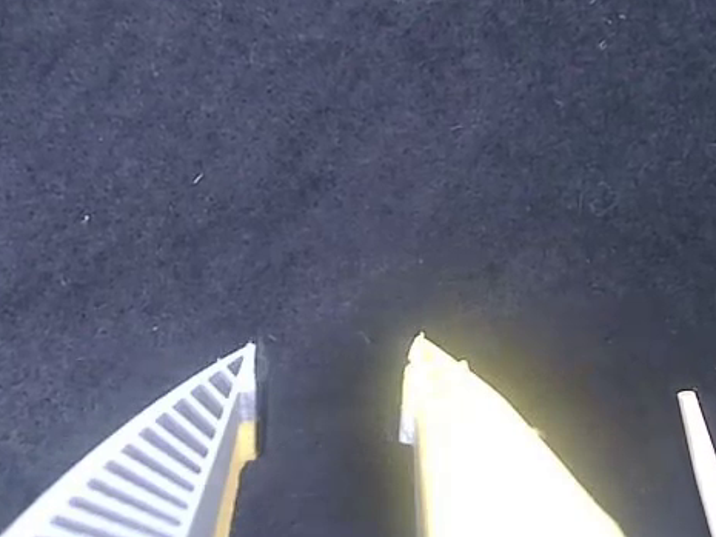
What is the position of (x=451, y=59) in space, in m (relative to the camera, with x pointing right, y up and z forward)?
(0.022, 0.049, 0.165)

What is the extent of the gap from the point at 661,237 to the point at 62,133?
141 millimetres

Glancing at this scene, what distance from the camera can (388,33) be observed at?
16.4 cm

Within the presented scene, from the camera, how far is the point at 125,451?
100 millimetres

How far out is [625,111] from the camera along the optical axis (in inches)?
6.69

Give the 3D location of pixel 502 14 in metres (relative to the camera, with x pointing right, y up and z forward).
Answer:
(0.034, 0.060, 0.167)

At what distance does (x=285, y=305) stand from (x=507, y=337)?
0.172ft

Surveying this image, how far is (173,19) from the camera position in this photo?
15.9 centimetres

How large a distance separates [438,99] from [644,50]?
5.2cm

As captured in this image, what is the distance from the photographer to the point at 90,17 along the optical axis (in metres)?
0.16

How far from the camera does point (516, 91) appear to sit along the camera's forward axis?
16.7 cm

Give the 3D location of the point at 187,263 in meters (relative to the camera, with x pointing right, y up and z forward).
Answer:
(-0.039, 0.001, 0.158)

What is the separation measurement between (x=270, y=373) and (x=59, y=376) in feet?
0.15

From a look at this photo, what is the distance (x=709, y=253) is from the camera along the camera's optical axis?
172 mm

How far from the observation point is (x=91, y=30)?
157 mm

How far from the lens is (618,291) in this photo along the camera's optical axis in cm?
16.9

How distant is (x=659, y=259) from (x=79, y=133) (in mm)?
138
